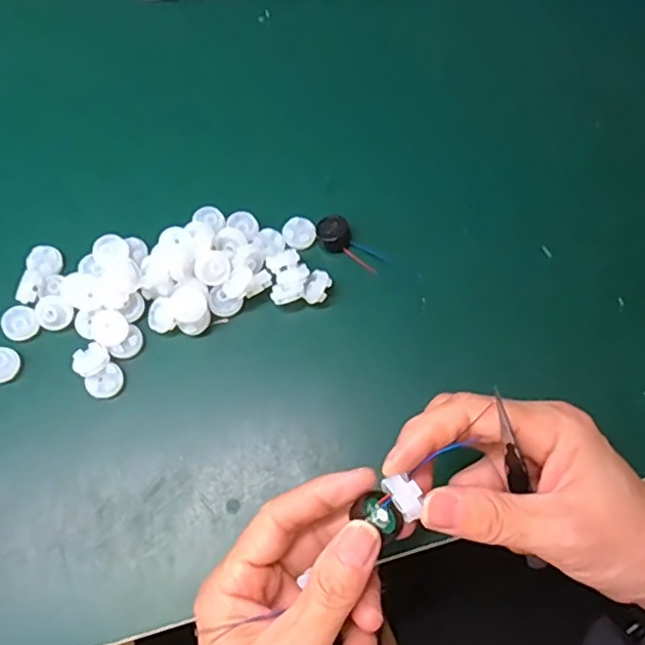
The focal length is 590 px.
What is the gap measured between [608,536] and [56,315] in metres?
0.314

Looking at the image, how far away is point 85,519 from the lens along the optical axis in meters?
0.326

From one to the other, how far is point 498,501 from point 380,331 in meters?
0.147

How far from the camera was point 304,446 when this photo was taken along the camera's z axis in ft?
1.108

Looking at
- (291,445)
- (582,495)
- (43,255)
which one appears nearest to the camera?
(582,495)

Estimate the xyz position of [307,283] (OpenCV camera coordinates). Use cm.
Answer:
(-0.9, -2.4, 36.5)

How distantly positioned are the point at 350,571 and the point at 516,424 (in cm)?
8.9

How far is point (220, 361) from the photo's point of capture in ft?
1.176

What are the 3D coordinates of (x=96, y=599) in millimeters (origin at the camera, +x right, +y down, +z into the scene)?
(-118, 145, 310)

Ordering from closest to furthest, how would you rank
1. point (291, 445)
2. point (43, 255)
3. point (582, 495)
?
point (582, 495), point (291, 445), point (43, 255)

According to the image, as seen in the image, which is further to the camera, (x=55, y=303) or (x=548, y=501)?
(x=55, y=303)

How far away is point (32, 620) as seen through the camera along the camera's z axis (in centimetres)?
30.6

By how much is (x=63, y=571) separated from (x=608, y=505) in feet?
0.886

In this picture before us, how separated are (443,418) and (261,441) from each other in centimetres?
13.1

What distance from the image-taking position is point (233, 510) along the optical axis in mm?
325

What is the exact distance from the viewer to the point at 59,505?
33.0 centimetres

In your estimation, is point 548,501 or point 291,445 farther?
point 291,445

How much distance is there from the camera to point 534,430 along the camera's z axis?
0.241 m

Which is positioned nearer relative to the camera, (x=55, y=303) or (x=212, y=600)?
(x=212, y=600)

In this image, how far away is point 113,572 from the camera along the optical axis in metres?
0.313

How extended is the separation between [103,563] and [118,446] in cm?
6.2

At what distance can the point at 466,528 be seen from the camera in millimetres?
240

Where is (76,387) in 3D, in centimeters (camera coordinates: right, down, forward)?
(-14.8, 3.9, 35.5)
